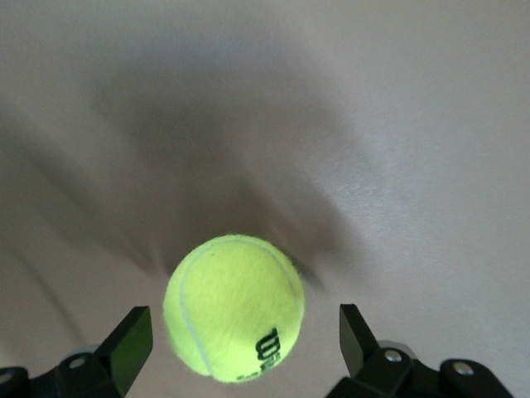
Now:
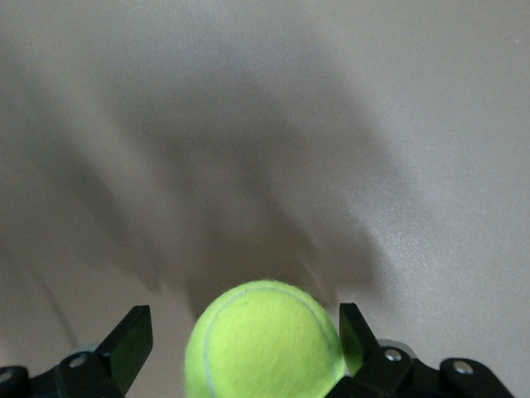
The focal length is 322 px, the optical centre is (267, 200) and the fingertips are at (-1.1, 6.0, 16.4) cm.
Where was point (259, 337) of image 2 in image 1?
[228, 280]
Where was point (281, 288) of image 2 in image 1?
[244, 239]
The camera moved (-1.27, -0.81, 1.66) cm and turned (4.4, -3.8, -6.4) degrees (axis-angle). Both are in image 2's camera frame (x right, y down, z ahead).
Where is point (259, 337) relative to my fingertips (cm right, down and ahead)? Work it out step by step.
Match in image 1: (228, 280)
Lens distortion: small
Without the rotation = (228, 280) rotated by (-4.4, 3.8, 6.4) degrees = (239, 302)
Parallax in y = 302 − 337 = -35 px
Pixels from centre = 302 − 200 = 102 px
Depth = (focal length × move down − pixels from centre × move ahead) / parallax = (322 × (-0.81) − 102 × 1.66) / (-35) = (-260.82 − 169.32) / (-35) = -430.14 / (-35) = 12.3 cm
Right of the camera = (x − centre x) × depth / focal length = (259 − 267) × 12.3 / 322 = -0.3 cm
Down from the camera = (y − centre y) × depth / focal length = (337 − 200) × 12.3 / 322 = 5.2 cm
From the fingertips = (right, down, depth) − fingertips = (-0.3, 5.2, 12.3) − (-1.1, 6.0, 16.4) = (0.8, -0.8, -4.1) cm
Between the fingers? maybe
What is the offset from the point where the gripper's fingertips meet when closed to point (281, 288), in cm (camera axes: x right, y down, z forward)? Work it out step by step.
Match in image 1: (244, 239)
Lens distortion: small
Without the rotation = (244, 239) rotated by (-4.4, 3.8, 6.4) degrees = (260, 263)
Parallax in y = 263 − 288 = -25 px
Pixels from centre = 263 − 200 = 63 px
Depth = (focal length × move down − pixels from centre × move ahead) / parallax = (322 × (-0.81) − 63 × 1.66) / (-25) = (-260.82 − 104.58) / (-25) = -365.4 / (-25) = 14.6 cm
Right of the camera = (x − centre x) × depth / focal length = (281 − 267) × 14.6 / 322 = 0.6 cm
Down from the camera = (y − centre y) × depth / focal length = (288 − 200) × 14.6 / 322 = 4.0 cm
From the fingertips = (right, down, depth) − fingertips = (0.6, 4.0, 14.6) − (-1.1, 6.0, 16.4) = (1.7, -2.0, -1.8) cm
Between the fingers? no
